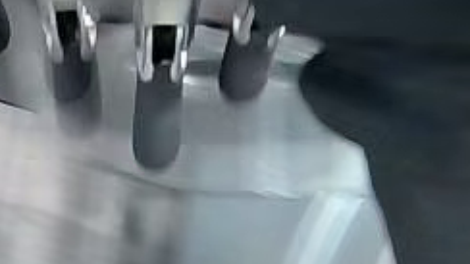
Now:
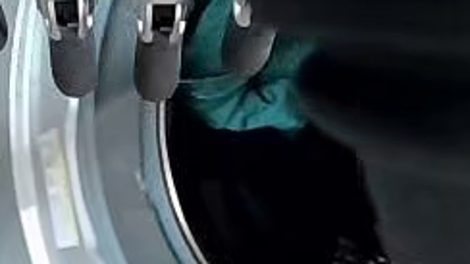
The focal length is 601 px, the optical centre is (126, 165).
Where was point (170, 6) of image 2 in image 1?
moved
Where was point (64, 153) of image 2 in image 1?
out of view
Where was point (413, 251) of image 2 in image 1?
on the gripper
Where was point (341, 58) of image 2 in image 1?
on the gripper
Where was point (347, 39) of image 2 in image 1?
on the gripper
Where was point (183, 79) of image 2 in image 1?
out of view
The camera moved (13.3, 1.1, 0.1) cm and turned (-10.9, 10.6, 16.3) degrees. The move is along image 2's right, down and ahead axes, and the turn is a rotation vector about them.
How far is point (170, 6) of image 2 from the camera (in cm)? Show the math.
In image 1: it moved, so can't triangulate
Estimated depth ≈ 16.3 cm
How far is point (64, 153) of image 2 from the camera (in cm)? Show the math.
In image 1: out of view, so can't triangulate
Estimated depth ≈ 44.2 cm
